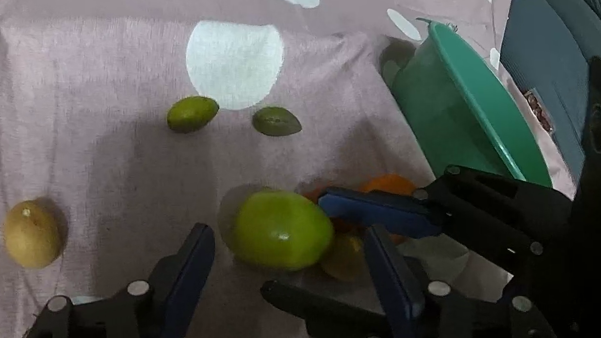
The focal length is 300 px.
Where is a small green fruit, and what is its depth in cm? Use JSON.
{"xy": [191, 114], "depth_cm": 15.5}
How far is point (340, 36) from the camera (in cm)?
22.9
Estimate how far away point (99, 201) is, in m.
0.118
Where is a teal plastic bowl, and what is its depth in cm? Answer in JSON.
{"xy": [458, 109], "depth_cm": 17.1}
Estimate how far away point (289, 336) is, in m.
0.129
